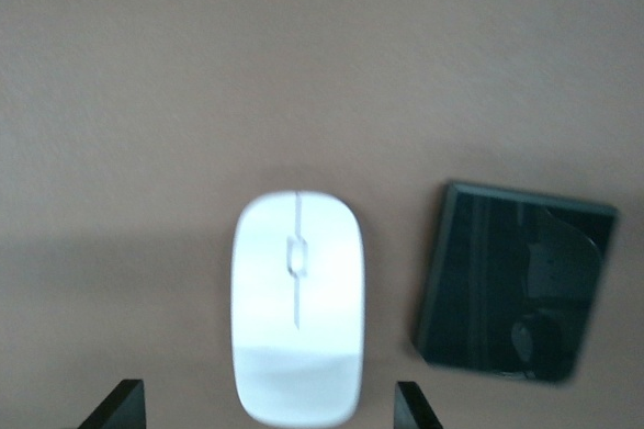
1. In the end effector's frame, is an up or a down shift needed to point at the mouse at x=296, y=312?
up
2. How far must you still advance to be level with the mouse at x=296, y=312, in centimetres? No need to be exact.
about 2 cm
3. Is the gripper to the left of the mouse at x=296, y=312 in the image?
yes
